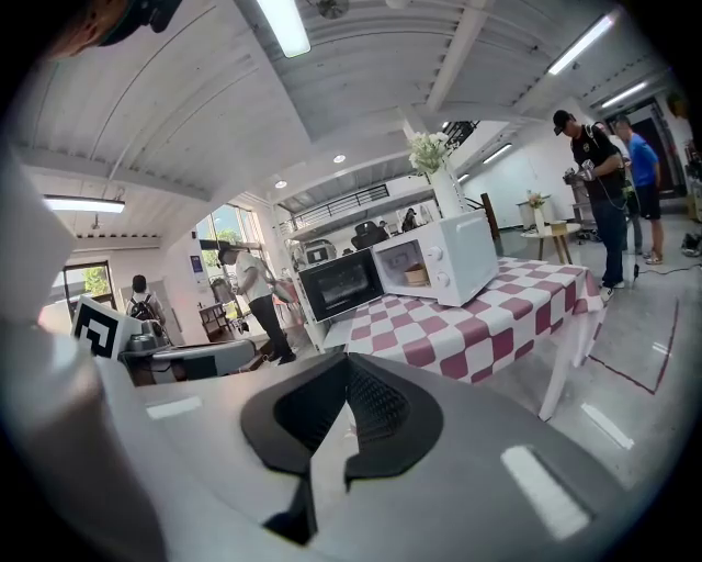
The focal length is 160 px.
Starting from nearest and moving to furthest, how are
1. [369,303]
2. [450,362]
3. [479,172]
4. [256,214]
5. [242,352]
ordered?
[242,352] → [450,362] → [369,303] → [479,172] → [256,214]

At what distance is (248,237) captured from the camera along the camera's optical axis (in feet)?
18.720

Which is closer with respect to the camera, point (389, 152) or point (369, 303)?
point (369, 303)

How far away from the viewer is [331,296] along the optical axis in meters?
0.732

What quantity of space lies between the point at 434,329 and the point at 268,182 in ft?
20.274

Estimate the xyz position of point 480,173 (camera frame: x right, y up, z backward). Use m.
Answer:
(3.815, 2.997, -3.578)

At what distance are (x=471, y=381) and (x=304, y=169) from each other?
5936 millimetres

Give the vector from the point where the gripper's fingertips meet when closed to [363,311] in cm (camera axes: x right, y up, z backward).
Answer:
(6.8, -9.4, -59.8)

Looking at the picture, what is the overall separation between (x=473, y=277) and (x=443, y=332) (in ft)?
0.645

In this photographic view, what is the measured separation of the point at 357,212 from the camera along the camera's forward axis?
1.570 meters

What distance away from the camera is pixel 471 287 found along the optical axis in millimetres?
407

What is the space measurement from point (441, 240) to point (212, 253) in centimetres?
569.7

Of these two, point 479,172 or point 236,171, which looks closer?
point 236,171

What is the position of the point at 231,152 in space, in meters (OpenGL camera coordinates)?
(-1.537, 1.642, -1.583)

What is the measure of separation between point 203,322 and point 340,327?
3182 millimetres

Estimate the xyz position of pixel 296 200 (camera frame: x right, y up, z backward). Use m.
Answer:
(-0.610, 0.891, -1.769)

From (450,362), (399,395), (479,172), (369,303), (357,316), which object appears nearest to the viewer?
(399,395)

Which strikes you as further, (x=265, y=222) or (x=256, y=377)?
(x=265, y=222)

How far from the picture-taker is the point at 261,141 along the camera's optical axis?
5.338ft

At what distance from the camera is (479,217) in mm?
447

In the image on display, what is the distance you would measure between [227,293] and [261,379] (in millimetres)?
5491

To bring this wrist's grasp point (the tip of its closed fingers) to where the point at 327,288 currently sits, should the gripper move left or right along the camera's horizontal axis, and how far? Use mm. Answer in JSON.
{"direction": "left", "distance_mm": 90}

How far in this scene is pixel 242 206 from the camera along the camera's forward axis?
547.0 centimetres

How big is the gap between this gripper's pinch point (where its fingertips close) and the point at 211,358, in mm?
123

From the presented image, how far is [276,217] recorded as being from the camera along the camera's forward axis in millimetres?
1619

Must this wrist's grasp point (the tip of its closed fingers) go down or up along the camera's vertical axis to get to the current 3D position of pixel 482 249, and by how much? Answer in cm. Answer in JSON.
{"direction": "up", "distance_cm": 14.0}

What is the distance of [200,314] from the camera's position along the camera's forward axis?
2.864 m
